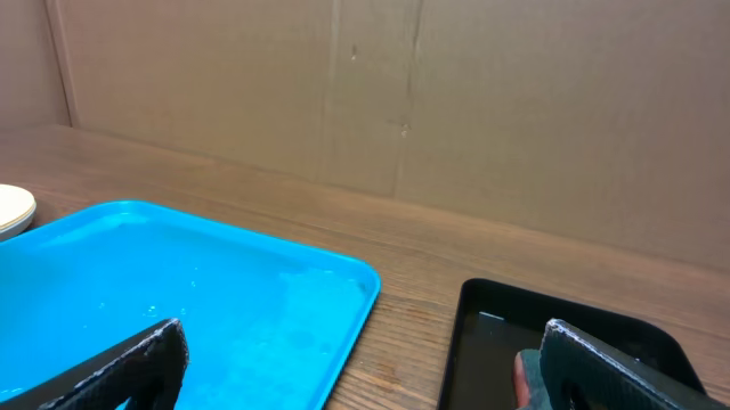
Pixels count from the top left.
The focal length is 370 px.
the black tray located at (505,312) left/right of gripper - right
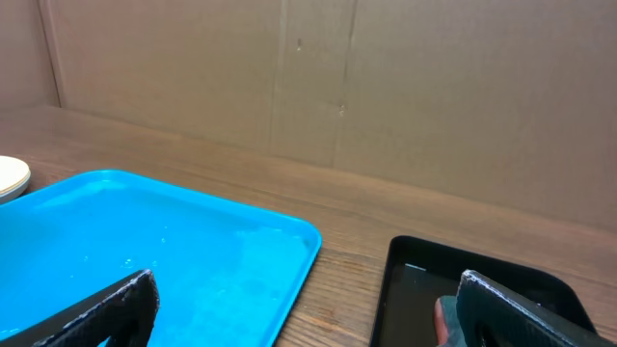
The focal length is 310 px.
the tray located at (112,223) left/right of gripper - left
